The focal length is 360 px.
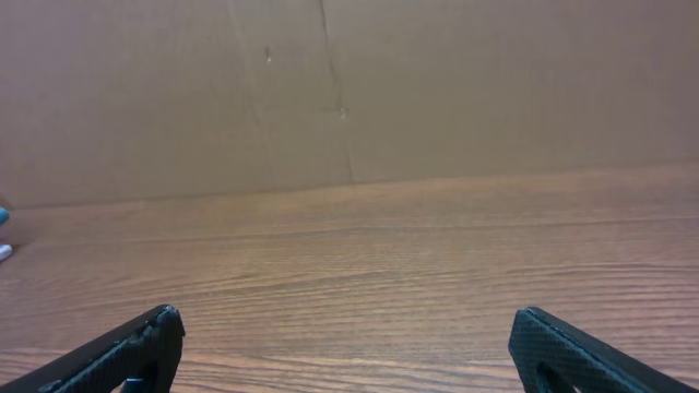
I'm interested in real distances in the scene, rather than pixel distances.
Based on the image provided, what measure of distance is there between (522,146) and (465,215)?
0.178 m

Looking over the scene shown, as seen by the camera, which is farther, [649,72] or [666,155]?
[666,155]

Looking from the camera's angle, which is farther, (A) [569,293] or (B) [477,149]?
(B) [477,149]

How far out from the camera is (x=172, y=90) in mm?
621

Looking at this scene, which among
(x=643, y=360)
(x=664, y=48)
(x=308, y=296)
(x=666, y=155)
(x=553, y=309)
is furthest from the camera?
(x=666, y=155)

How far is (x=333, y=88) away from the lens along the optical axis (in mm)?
576

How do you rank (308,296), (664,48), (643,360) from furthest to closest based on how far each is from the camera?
(664,48) → (308,296) → (643,360)

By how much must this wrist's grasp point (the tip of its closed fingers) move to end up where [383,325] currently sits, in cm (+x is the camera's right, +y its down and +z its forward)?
(3.6, 8.9, 24.1)

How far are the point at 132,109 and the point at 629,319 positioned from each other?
0.775 meters

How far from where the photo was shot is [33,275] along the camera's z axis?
1.721 ft

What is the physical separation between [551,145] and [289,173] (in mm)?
443

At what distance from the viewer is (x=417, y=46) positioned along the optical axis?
528 mm

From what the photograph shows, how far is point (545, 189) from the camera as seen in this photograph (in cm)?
52.3

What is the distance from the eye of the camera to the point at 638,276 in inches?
13.41

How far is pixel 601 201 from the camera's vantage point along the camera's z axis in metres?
0.470

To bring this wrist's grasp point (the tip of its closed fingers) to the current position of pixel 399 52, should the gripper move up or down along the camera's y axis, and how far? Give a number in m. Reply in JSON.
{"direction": "up", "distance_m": 0.251}

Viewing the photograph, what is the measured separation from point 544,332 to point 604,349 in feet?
0.046

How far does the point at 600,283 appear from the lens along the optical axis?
0.341 metres

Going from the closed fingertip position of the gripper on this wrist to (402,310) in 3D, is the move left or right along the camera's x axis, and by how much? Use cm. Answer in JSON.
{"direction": "right", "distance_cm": 5.6}

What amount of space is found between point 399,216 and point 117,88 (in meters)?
0.554

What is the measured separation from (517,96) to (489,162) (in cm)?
11.0

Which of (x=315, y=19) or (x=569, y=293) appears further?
(x=315, y=19)

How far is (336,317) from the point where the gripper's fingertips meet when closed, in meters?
0.275

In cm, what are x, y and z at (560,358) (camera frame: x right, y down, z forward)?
(4.6, 3.5, 7.5)

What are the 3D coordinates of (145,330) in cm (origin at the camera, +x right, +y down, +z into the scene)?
(-4.5, 3.0, 7.9)

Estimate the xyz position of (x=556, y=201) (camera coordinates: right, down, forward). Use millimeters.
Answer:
(291, 9, 487)

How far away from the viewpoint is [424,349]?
305 millimetres
